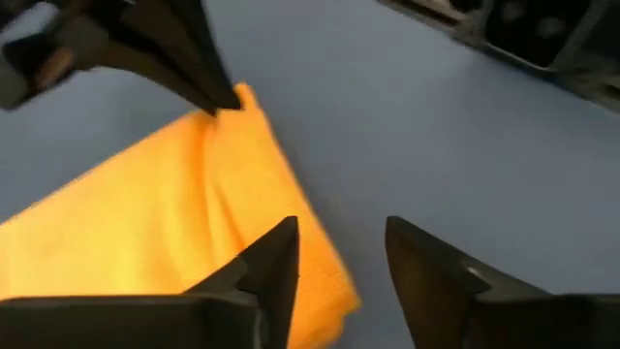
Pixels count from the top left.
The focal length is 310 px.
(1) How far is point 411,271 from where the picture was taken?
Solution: 84 mm
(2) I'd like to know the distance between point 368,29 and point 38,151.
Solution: 284 mm
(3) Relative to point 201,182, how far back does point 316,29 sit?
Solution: 43 mm
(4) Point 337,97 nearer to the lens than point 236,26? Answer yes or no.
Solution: yes
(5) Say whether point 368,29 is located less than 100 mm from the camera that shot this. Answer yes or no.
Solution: no
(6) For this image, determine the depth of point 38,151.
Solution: 261 mm
